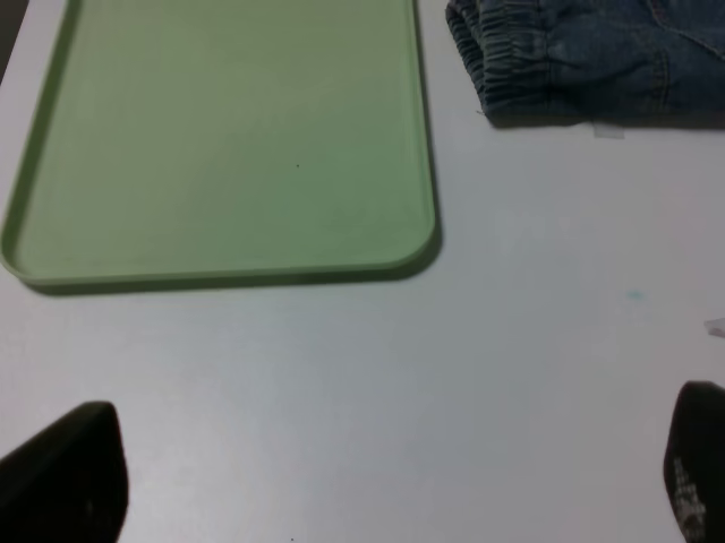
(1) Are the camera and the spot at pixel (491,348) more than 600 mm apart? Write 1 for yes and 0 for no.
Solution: 0
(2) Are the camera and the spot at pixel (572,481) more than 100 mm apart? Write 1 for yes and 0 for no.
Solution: 1
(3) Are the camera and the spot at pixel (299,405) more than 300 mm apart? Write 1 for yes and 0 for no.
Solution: 1
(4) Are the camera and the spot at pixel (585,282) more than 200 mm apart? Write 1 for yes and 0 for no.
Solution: 1
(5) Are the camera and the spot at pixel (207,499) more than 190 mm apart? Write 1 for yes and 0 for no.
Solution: 1
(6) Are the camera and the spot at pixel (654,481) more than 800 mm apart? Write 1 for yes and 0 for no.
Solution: 0
